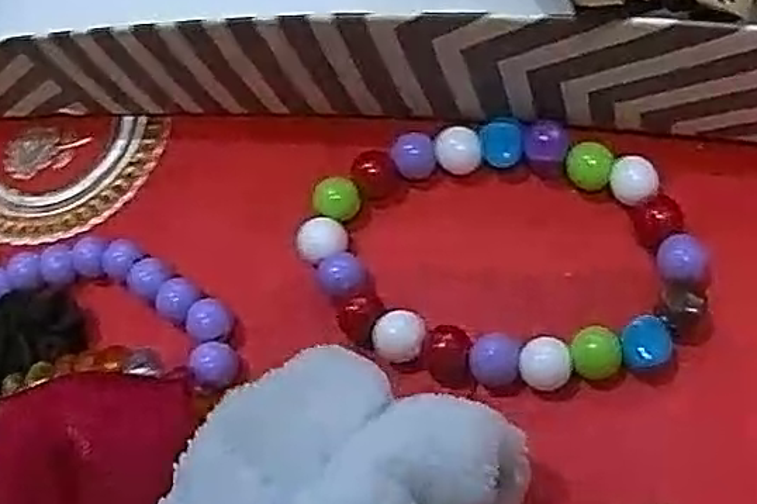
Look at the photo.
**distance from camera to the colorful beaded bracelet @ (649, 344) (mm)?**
139 mm.

